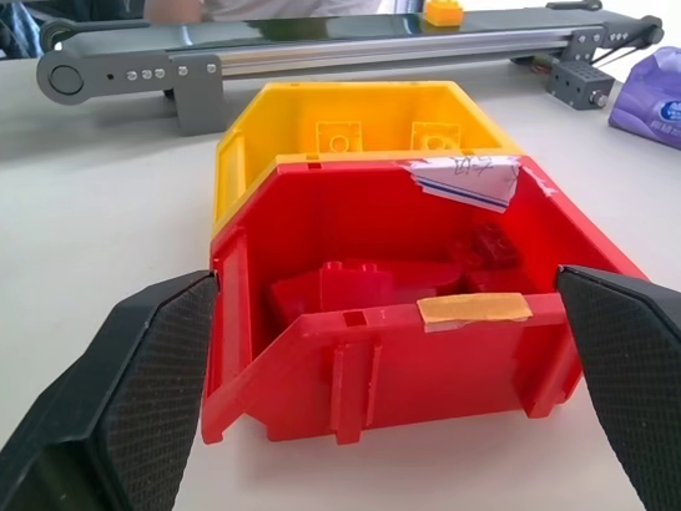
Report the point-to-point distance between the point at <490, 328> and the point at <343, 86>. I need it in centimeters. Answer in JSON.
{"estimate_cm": 22.6}
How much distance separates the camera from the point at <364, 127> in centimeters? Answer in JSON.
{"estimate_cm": 35.8}
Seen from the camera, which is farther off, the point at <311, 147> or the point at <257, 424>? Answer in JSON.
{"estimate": "point at <311, 147>"}
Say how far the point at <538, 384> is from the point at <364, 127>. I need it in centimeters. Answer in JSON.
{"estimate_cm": 22.3}
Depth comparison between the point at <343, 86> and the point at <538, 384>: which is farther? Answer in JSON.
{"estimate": "point at <343, 86>"}
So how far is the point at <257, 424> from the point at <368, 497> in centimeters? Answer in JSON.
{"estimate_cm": 5.8}
